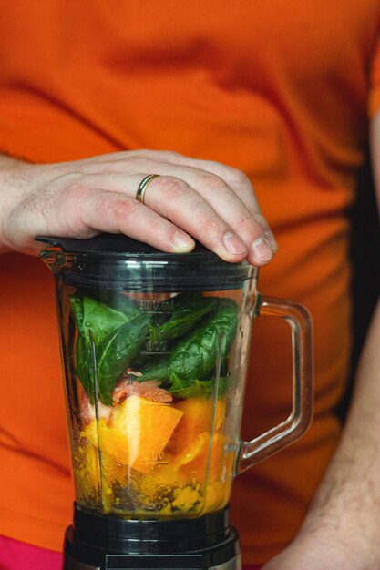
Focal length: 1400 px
Next: overall length of the blender lid located at (139,266).

Approx. 13.4 cm.

what depth is the orange fruit chunk located at (138,432) at

Approx. 87.2 cm.

Give your best guess for how wide the orange fruit chunk located at (138,432) is.

Approx. 4.3 cm.

Tell me the width of the blender in the real world.

Approx. 19.9 cm.

Give the depth of the blender lid located at (139,266) relative to the camera.

Approx. 86.7 cm.

